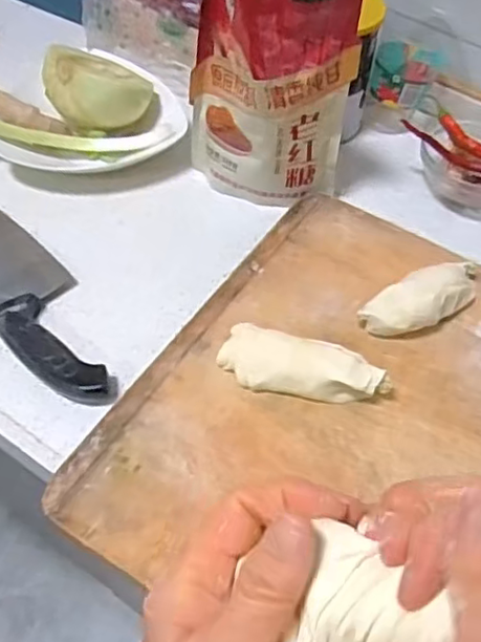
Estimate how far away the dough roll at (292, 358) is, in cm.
51.9
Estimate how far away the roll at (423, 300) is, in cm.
56.9
